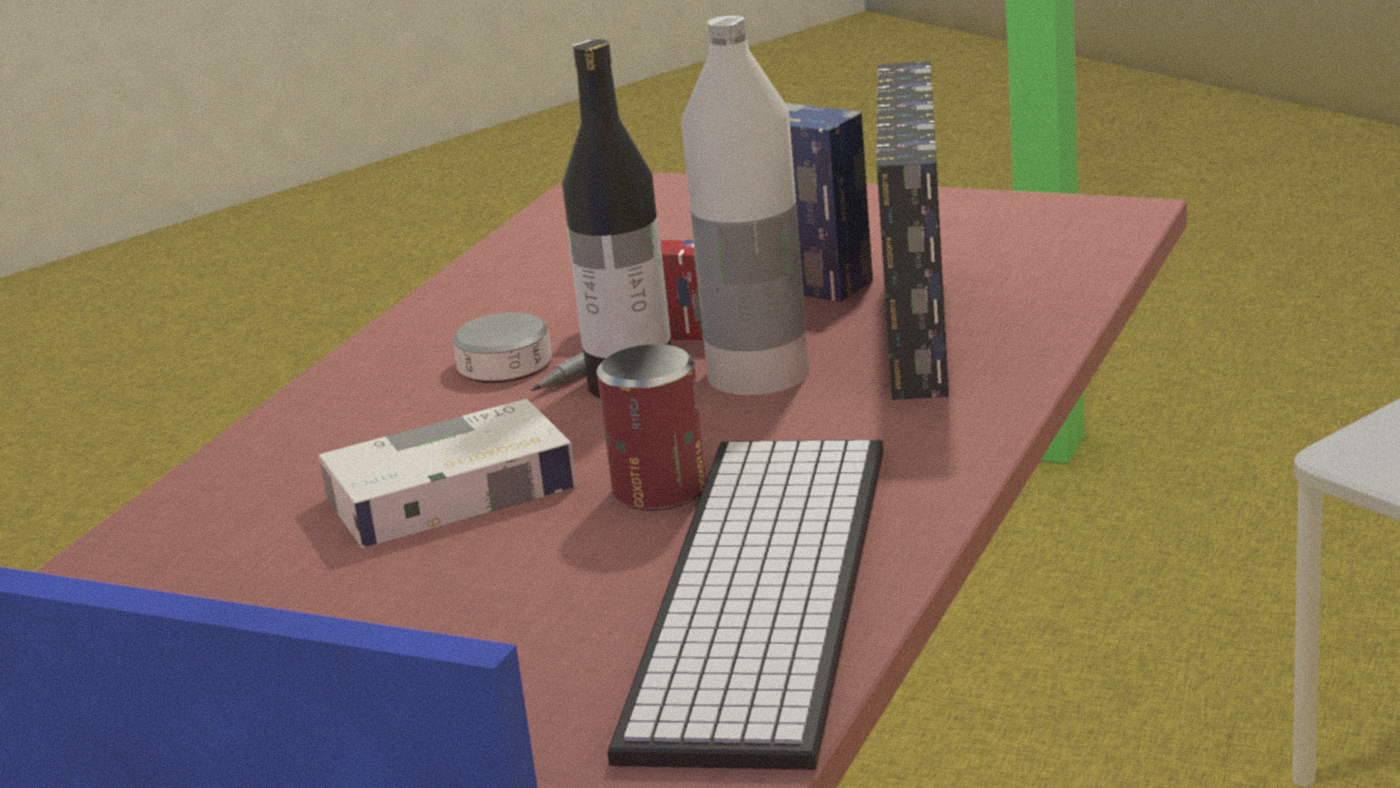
- Next: the bottle at <611, 224> or point <730, 614>, which is closer to the camera?
- Point <730, 614>.
- Is point <313, 187> located more distant from the camera compared to point <629, 237>? Answer yes or no.
- Yes.
- At what distance from the camera does the can at <652, 426> appear?
- 1.65 metres.
- Which is further off, point <791, 670> or the box at <911, 231>?
- The box at <911, 231>.
- depth of point <641, 387>
- 1.64 metres.
- Which object lies further away from the lens, point <788, 346> or point <923, 41>?
- Point <923, 41>.
- Distance, the can at <652, 426> to the bottle at <611, 224>?
- 0.23 metres.
- Estimate the real-world distance between point <641, 387> and the box at <911, 231>.
- 0.28 metres.
